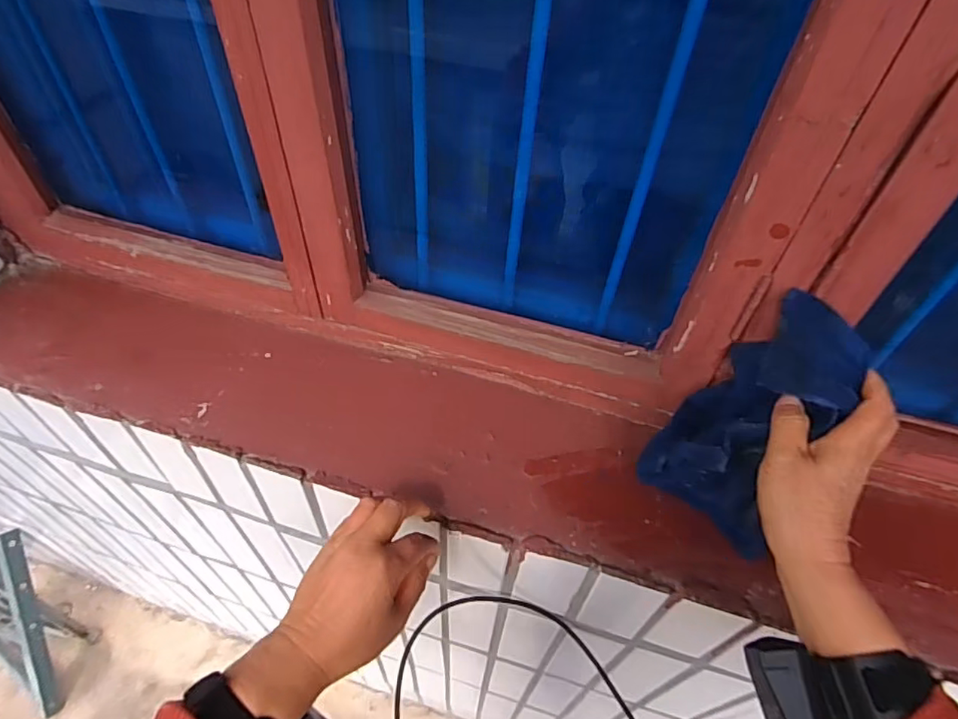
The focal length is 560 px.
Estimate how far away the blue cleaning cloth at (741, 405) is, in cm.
43.4
